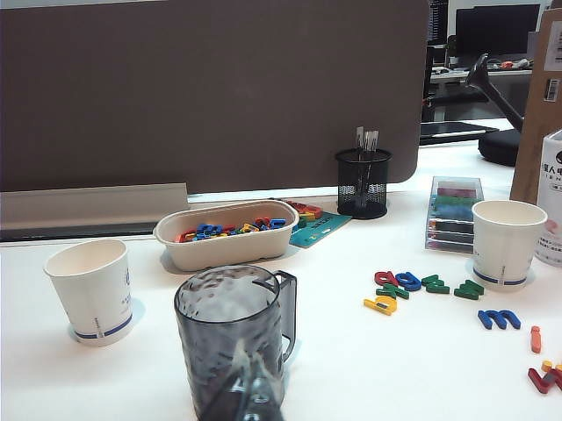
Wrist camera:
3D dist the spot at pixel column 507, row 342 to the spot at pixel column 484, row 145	68.5cm
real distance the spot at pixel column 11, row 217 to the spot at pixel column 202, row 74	41.5cm
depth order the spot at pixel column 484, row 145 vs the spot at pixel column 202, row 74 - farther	the spot at pixel column 484, row 145
